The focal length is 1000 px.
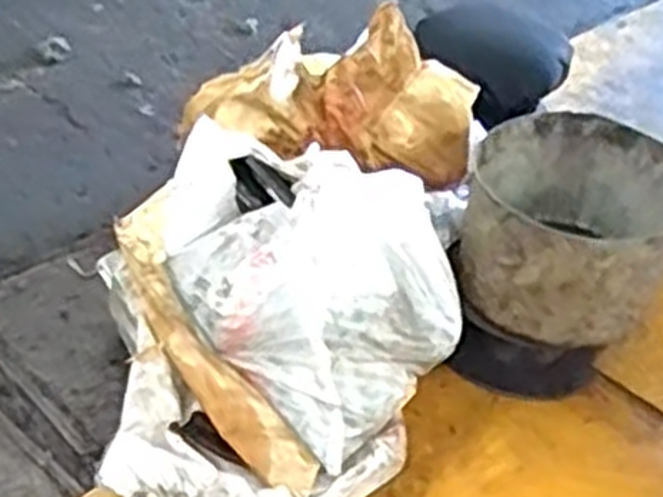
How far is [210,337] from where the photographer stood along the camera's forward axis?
1213mm

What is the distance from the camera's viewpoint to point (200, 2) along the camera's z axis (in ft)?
7.495

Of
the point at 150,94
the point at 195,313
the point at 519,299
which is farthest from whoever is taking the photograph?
the point at 150,94

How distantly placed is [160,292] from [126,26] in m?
1.074

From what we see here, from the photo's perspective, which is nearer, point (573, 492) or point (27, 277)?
point (573, 492)

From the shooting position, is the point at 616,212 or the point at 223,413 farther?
the point at 616,212

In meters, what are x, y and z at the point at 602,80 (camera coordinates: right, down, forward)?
(0.563, -0.348, 2.173)

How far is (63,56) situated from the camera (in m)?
1.975

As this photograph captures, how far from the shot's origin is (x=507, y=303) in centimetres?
134.8

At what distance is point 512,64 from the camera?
169.3 cm

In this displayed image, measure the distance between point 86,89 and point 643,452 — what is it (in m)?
1.203

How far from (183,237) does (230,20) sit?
43.77 inches

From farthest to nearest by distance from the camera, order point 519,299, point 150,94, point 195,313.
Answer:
1. point 150,94
2. point 519,299
3. point 195,313

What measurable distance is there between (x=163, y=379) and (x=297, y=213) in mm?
265

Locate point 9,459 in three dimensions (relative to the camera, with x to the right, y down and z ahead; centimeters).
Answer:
(-40.0, 26.1, 120.4)

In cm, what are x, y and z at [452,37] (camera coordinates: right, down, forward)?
(20.0, -35.1, 173.3)

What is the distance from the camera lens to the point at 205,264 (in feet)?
4.050

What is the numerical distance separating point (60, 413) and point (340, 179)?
477 mm

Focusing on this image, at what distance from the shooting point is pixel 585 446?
1380mm

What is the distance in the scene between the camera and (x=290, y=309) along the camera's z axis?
1230 mm

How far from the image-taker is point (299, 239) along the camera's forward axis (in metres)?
1.230

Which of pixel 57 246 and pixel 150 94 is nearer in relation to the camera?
pixel 57 246

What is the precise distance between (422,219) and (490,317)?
0.164 metres
